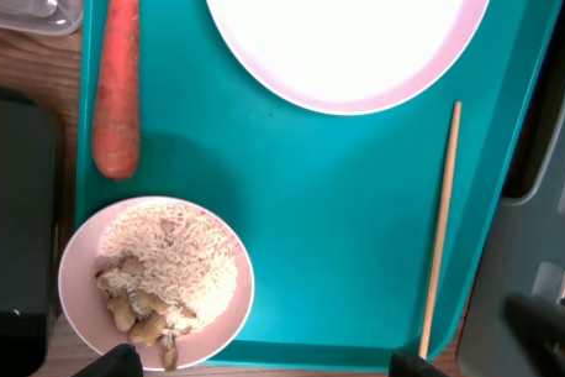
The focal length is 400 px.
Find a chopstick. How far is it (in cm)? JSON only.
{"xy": [444, 203], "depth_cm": 30.5}
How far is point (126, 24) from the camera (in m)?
0.232
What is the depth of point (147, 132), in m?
0.268
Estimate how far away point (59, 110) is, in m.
0.257
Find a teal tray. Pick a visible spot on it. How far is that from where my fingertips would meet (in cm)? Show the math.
Where the fingertips would meet: at (262, 366), depth ≈ 9.5 cm
Teal tray: at (318, 183), depth ≈ 29.5 cm
Forward = object depth - fingertip depth = 29.5 - 9.5 = 20.0 cm
Right of the fingertips ≈ 4.0 cm
Down from the fingertips ≈ -6.3 cm
Distance = √(forward² + right² + down²) = √(20.0² + 4.0² + (-6.3)²) = 21.3 cm
